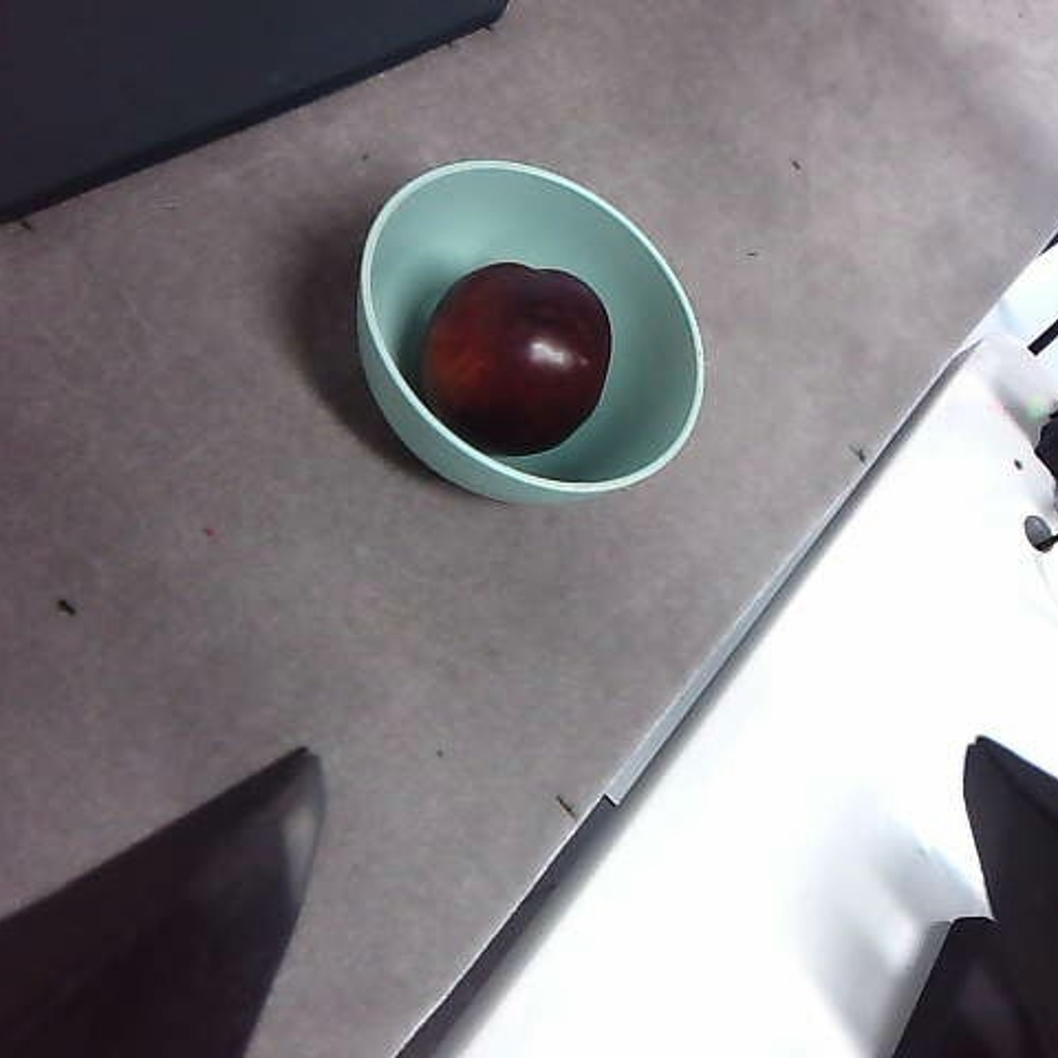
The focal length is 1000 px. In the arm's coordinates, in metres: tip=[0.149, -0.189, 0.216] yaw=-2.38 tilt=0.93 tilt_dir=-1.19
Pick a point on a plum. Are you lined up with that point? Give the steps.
Plum: at (514, 355)
Spot straight below the gripper: (337, 933)
Error right in the image ≈ 0.022 m
Error up in the image ≈ 0.165 m
Image right, in the arm's axes = (cos(yaw), sin(yaw)) = (cos(-2.38), sin(-2.38)) = (-0.724, -0.690)
Image up, in the arm's axes = (-sin(yaw), cos(yaw)) = (0.690, -0.724)
Move = error right · image right + error up · image up = 0.022 · (-0.724, -0.690) + 0.165 · (0.690, -0.724) = (0.098, -0.135) m
Goal = tip + move = (0.149, -0.189) + (0.098, -0.135) = (0.247, -0.324) m
Length of the move = √(0.098² + (-0.135)²) = 0.167 m
Lined up (within 0.02 m)? 0.167 ≥ 0.02, so no
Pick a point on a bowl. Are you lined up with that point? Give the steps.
Bowl: at (400, 245)
Spot straight below the gripper: (337, 933)
Error right in the image ≈ -0.016 m, ignoring height (the point only appears right of the landing spot because of the viewpoint)
Error up in the image ≈ 0.203 m
Image right, in the arm's axes = (cos(yaw), sin(yaw)) = (cos(-2.38), sin(-2.38)) = (-0.724, -0.690)
Image up, in the arm's axes = (-sin(yaw), cos(yaw)) = (0.690, -0.724)
Move = error right · image right + error up · image up = -0.016 · (-0.724, -0.690) + 0.203 · (0.690, -0.724) = (0.152, -0.136) m
Goal = tip + move = (0.149, -0.189) + (0.152, -0.136) = (0.301, -0.325) m
Length of the move = √(0.152² + (-0.136)²) = 0.204 m
Lined up (within 0.02 m)? 0.204 ≥ 0.02, so no
